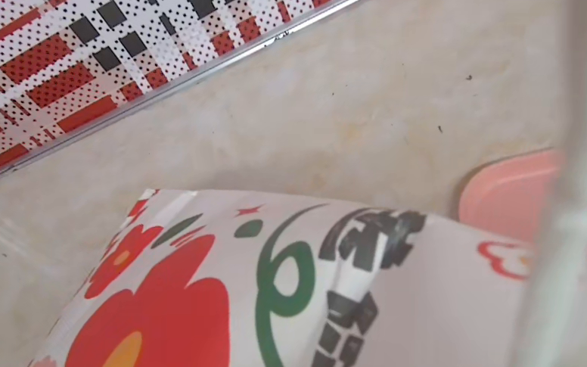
So is the point at (226, 150) further from the camera than 300 mm, would you say?
a. Yes
b. No
Answer: a
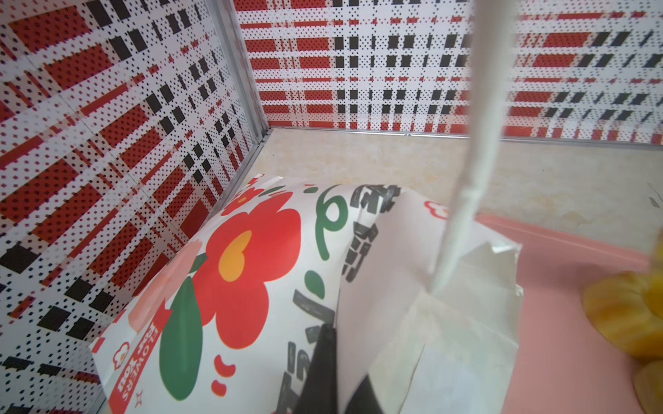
So is the point at (292, 228) further from the camera than 60 mm, would you say?
a. No
b. Yes
Answer: b
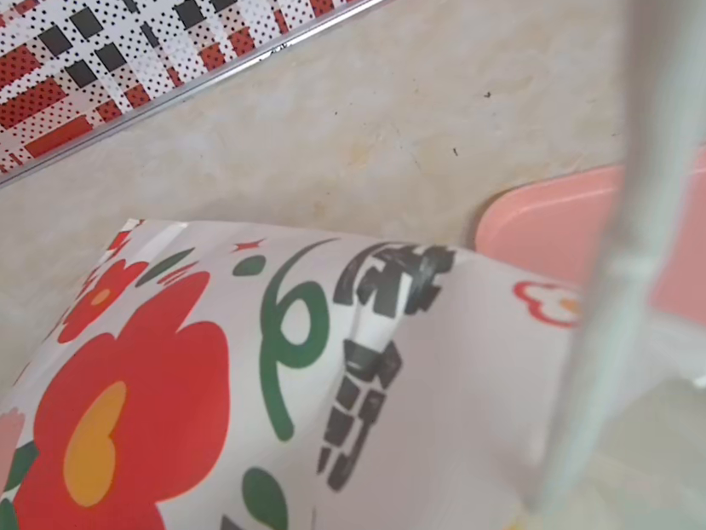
So is the point at (248, 77) further from the camera than 200 mm, would you say?
a. No
b. Yes
Answer: b
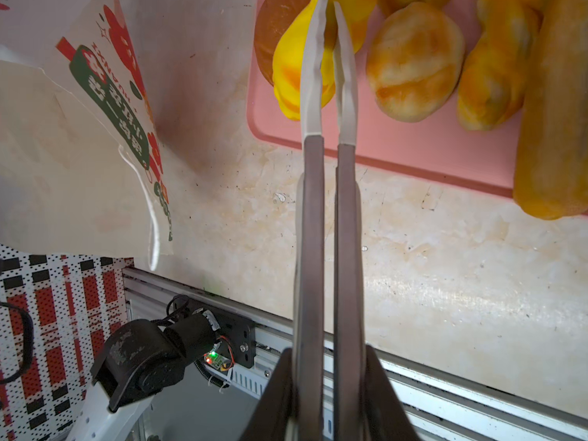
So is the point at (149, 273) further from the camera than 320 mm, would you say?
a. No
b. Yes
Answer: b
